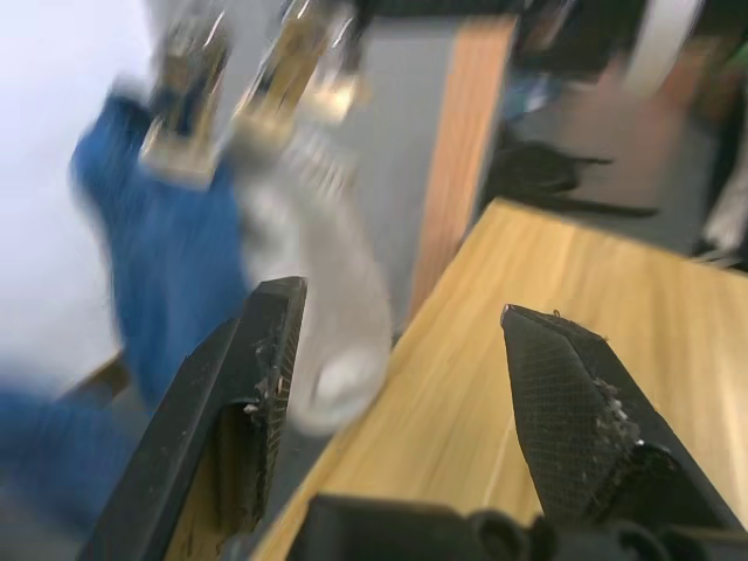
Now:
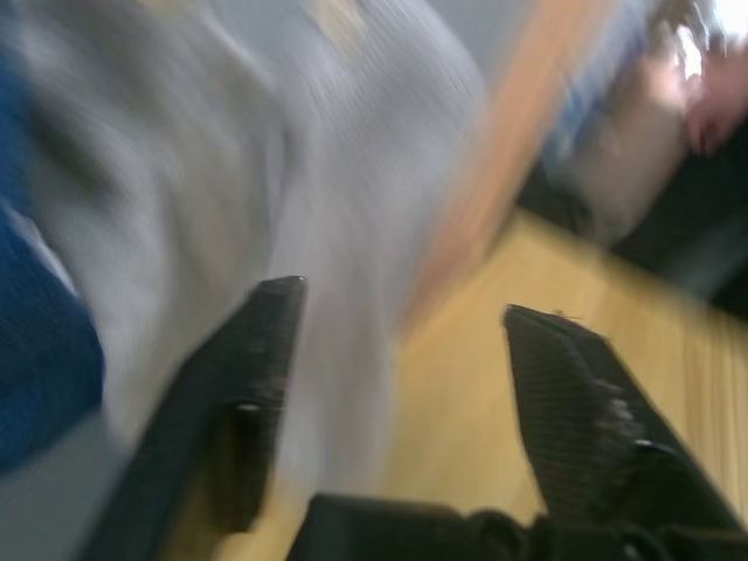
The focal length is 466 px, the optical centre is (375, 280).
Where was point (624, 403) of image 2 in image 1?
on the gripper
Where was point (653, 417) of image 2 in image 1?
on the gripper
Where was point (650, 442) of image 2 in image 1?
on the gripper
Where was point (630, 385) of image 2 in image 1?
on the gripper
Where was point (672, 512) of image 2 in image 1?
on the gripper
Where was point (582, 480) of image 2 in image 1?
on the gripper
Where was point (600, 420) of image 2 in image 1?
on the gripper
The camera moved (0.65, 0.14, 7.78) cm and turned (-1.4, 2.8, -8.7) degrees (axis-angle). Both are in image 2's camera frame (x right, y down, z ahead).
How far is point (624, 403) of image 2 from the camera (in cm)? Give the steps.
In image 1: it moves with the camera, so can't triangulate
Estimated depth ≈ 6.6 cm
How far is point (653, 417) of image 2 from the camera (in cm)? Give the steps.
In image 1: it moves with the camera, so can't triangulate
Estimated depth ≈ 6.4 cm
